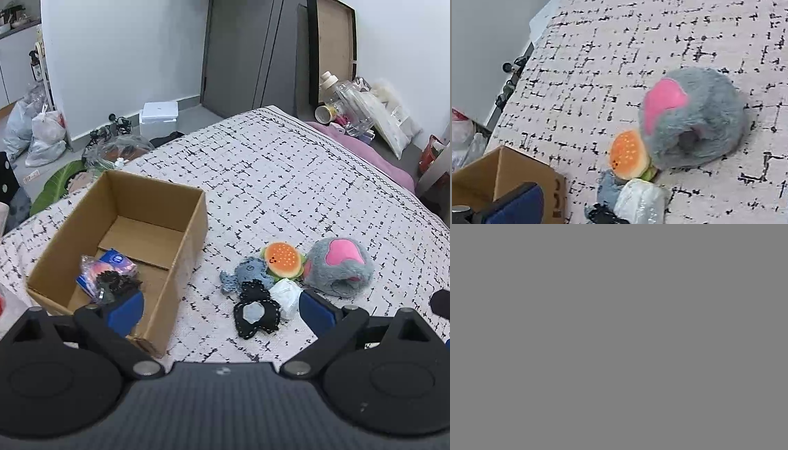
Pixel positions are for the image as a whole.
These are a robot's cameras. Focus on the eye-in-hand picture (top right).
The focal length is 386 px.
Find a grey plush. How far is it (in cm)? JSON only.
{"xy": [693, 117], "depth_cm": 27.5}
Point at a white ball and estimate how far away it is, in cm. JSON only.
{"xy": [642, 207], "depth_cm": 31.1}
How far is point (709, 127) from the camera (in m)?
0.285
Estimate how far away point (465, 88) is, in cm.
141.0
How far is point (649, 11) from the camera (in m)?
0.501
